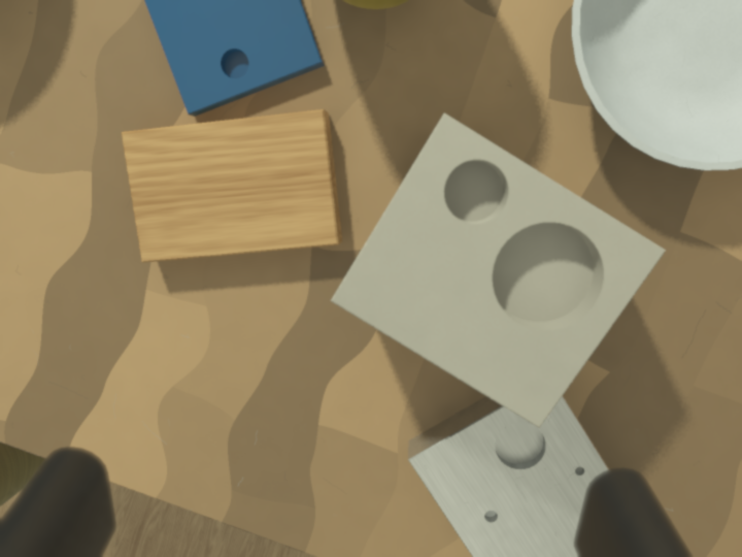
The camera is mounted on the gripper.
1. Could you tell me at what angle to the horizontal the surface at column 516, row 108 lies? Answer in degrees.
0
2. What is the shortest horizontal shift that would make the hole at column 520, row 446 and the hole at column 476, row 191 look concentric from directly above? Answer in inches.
5
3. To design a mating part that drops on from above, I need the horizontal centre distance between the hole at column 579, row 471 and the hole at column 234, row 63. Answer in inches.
10
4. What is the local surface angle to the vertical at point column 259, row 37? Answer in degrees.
90
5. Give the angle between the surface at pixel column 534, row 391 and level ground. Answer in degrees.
0
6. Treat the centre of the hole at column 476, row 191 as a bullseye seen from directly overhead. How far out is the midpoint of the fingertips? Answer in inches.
2
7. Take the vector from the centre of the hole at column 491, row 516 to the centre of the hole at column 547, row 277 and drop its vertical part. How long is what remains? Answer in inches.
5
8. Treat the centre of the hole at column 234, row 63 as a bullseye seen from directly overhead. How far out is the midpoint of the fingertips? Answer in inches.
5
